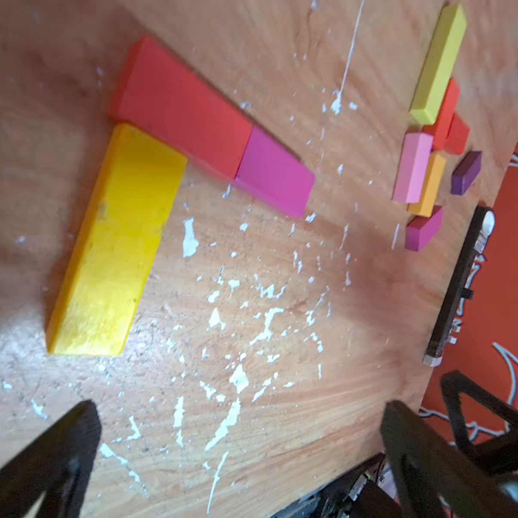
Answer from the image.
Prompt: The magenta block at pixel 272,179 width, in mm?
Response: around 31 millimeters

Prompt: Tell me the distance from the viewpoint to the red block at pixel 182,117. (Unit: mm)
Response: around 123 millimeters

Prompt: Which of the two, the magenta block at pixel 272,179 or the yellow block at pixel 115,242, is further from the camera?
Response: the magenta block

